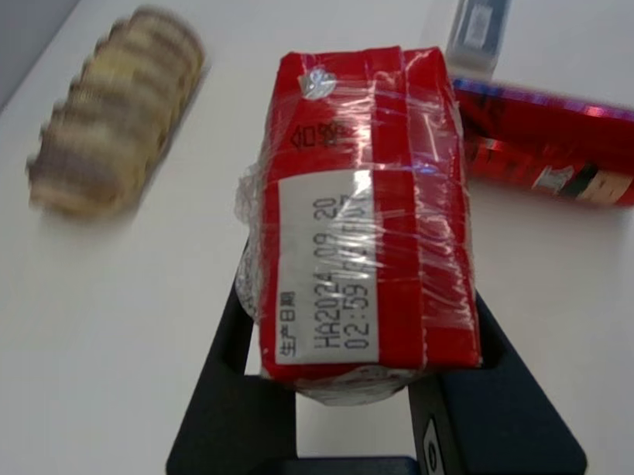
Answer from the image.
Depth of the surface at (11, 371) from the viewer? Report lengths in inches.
11 in

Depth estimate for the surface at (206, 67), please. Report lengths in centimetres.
36 cm

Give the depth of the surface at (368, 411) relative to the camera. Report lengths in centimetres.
27 cm

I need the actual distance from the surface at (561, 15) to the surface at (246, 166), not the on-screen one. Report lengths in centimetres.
26 cm

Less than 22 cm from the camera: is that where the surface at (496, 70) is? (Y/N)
N

